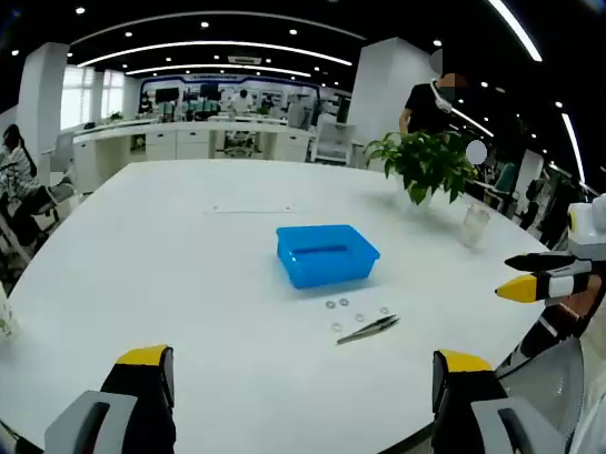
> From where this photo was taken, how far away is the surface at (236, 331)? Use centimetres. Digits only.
28
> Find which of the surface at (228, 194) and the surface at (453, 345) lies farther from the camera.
surface at (228, 194)
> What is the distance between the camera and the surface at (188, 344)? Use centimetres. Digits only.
25
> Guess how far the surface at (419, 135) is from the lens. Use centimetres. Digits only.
72
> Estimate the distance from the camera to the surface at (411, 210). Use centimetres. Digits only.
82
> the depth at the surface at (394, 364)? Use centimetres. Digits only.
26
